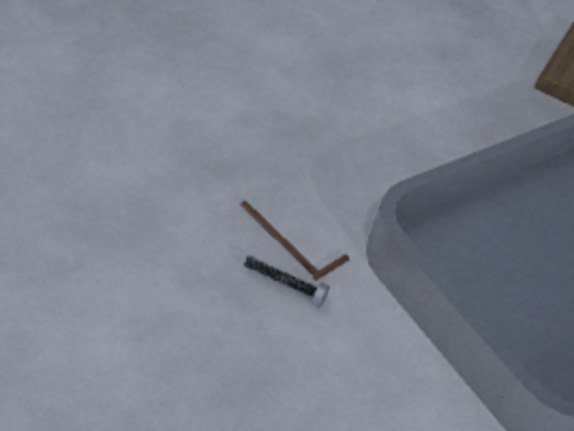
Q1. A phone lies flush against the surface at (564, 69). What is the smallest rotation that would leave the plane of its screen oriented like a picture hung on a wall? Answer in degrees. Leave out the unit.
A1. 90

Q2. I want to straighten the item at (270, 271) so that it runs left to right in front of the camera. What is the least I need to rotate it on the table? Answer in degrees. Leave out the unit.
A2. 25

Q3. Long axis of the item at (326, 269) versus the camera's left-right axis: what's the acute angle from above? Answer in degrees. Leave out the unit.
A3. 48

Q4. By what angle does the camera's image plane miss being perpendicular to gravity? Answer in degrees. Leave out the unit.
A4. 44

